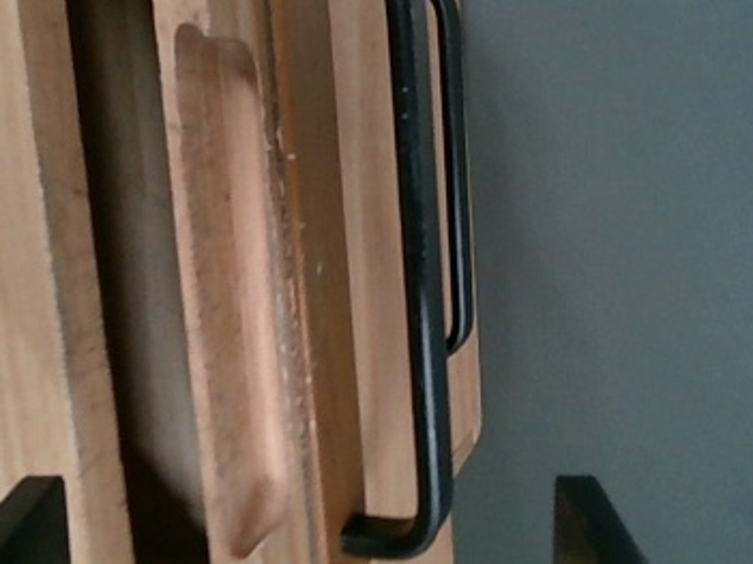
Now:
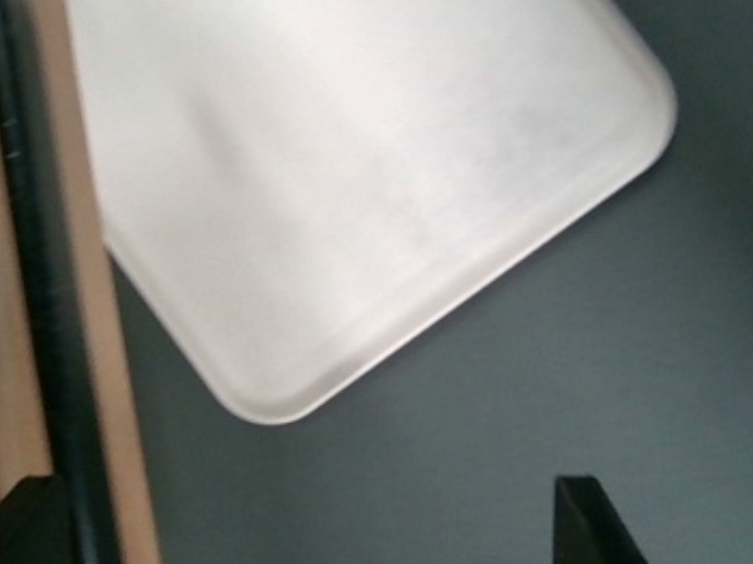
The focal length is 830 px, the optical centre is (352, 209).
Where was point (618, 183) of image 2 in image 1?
out of view
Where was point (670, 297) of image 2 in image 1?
out of view
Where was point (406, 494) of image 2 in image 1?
out of view
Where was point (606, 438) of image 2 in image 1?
out of view
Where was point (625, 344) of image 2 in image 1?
out of view
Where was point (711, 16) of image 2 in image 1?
out of view
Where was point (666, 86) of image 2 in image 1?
out of view
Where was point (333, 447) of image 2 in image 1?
out of view
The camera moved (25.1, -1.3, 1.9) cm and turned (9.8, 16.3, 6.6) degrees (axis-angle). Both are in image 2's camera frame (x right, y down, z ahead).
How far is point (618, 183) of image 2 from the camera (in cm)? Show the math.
Match in image 1: out of view, so can't triangulate
Depth ≈ 41.2 cm
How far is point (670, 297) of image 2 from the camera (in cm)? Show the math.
Match in image 1: out of view, so can't triangulate
Depth ≈ 41.2 cm
